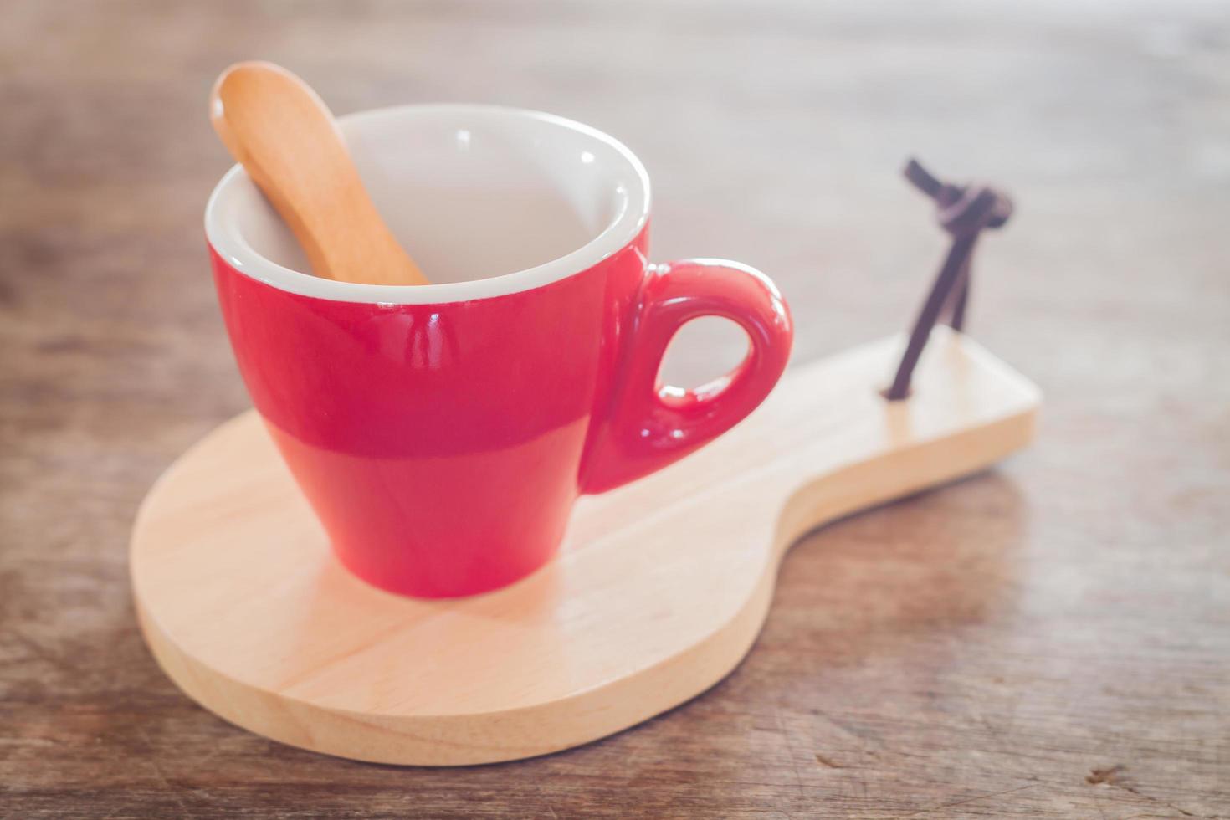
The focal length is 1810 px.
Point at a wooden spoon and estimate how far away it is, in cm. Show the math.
Position in the image: (308, 173)
Edges: (229, 68), (389, 284)
Apparent span = √((389 - 229)² + (284 - 68)²) = 269 px
True span ≈ 4.4 cm
Distance = focal length · true span / apparent span = 1810 · 4.4 / 269 = 29.6 cm
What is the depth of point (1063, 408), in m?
0.371
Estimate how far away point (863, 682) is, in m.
0.303
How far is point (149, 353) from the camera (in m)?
0.385
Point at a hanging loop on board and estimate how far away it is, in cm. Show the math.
Position in the image: (955, 263)
Edges: (902, 398), (971, 185)
Apparent span = √((971 - 902)² + (398 - 185)²) = 224 px
True span ≈ 4.2 cm
Distance = focal length · true span / apparent span = 1810 · 4.2 / 224 = 33.9 cm
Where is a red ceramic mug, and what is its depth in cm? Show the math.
Position in the image: (481, 342)
Edges: (250, 391), (771, 283)
Apparent span = √((771 - 250)² + (391 - 283)²) = 532 px
True span ≈ 8.4 cm
Distance = focal length · true span / apparent span = 1810 · 8.4 / 532 = 28.6 cm
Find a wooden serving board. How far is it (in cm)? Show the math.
Position in the image: (575, 611)
Edges: (162, 667), (1023, 445)
Apparent span = √((1023 - 162)² + (667 - 445)²) = 889 px
True span ≈ 15.1 cm
Distance = focal length · true span / apparent span = 1810 · 15.1 / 889 = 30.7 cm
